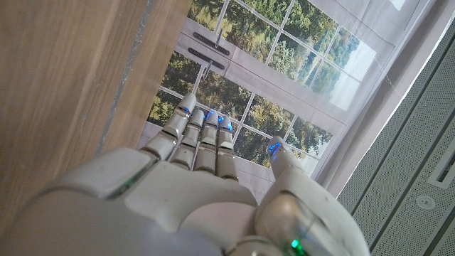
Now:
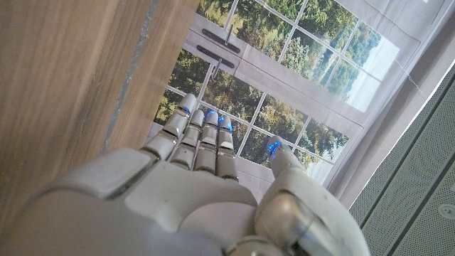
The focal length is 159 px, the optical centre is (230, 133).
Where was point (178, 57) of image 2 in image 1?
[170, 59]
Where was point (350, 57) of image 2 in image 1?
[332, 60]
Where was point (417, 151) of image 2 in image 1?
[398, 147]
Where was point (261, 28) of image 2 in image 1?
[249, 32]
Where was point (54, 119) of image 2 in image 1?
[61, 116]
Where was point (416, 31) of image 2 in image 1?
[391, 36]
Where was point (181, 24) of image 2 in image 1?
[173, 28]
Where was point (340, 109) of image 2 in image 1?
[324, 108]
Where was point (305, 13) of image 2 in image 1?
[290, 19]
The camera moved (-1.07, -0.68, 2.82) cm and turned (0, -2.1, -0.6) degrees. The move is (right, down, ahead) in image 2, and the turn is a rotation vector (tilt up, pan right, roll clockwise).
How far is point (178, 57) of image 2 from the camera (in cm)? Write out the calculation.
In image 1: (170, 59)
Lens distortion: small, but non-square pixels can throw off triangulation
Depth: about 47.4 cm
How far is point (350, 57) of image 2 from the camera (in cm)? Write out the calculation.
In image 1: (332, 60)
Lens distortion: small, but non-square pixels can throw off triangulation
Depth: about 54.9 cm
